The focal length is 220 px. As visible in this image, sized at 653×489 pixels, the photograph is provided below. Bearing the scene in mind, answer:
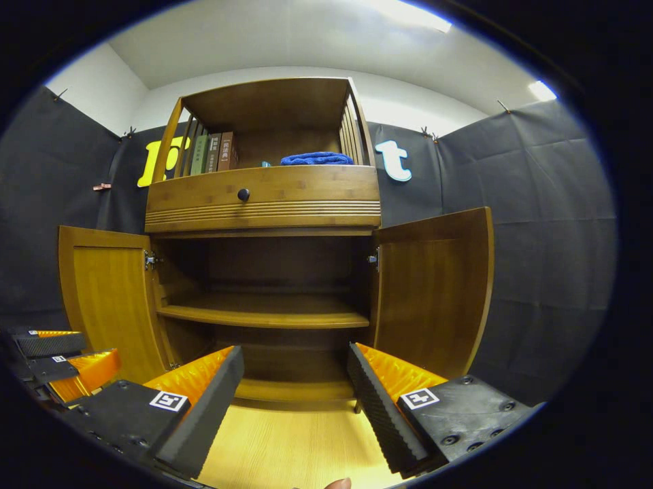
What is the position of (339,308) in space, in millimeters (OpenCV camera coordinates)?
(25, 120, 350)

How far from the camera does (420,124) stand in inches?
26.65

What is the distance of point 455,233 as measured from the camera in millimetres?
140

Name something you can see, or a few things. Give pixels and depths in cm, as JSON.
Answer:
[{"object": "blue cloth", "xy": [317, 159], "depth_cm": 31.0}]

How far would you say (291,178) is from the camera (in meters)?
0.253

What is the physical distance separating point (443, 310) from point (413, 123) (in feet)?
2.681

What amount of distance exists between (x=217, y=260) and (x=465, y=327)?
49.0 centimetres

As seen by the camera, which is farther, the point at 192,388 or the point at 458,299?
the point at 458,299

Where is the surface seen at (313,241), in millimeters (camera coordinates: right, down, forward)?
(-30, -8, 498)

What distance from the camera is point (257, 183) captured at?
24.6 cm

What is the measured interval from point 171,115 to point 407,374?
47.2cm

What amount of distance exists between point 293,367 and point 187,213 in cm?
40.7

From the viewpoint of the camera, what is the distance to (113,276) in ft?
0.511

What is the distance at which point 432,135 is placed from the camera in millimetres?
676

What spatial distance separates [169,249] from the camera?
0.289 metres

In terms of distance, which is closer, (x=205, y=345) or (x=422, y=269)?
(x=422, y=269)

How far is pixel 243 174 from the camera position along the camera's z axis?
243 mm
